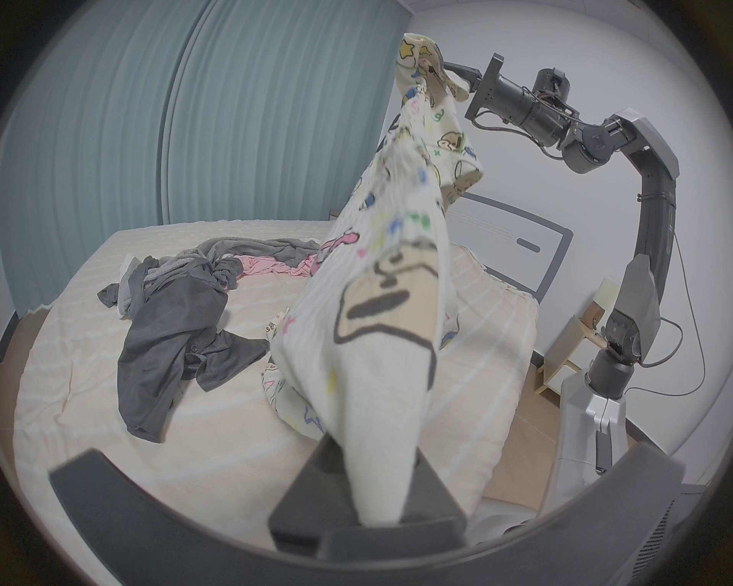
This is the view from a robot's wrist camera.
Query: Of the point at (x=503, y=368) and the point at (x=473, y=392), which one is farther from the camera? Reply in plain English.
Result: Of the point at (x=473, y=392) and the point at (x=503, y=368), the more distant from the viewpoint is the point at (x=503, y=368).
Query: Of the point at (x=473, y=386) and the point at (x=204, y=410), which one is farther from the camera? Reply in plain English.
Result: Of the point at (x=204, y=410) and the point at (x=473, y=386), the more distant from the viewpoint is the point at (x=473, y=386).
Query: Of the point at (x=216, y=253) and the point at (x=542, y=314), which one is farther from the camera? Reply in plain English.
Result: Of the point at (x=542, y=314) and the point at (x=216, y=253), the more distant from the viewpoint is the point at (x=542, y=314).
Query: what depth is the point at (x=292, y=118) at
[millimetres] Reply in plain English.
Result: In camera coordinates, the point at (x=292, y=118) has a depth of 1074 millimetres.
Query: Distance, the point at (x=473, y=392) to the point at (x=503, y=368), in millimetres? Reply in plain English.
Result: As the crow flies, the point at (x=473, y=392) to the point at (x=503, y=368) is 149 millimetres.
